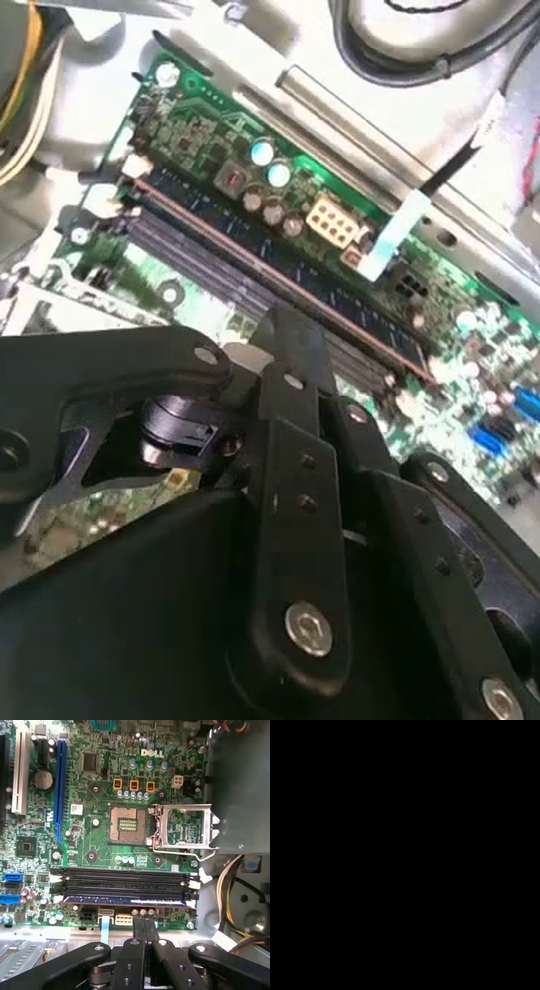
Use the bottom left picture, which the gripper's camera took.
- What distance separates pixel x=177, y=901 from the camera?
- 24.4 cm
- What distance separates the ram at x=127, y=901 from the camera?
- 23.5 cm
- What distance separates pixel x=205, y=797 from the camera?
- 26.8 cm
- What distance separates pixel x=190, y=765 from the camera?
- 25.8 cm
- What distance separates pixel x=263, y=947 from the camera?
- 22.0 cm
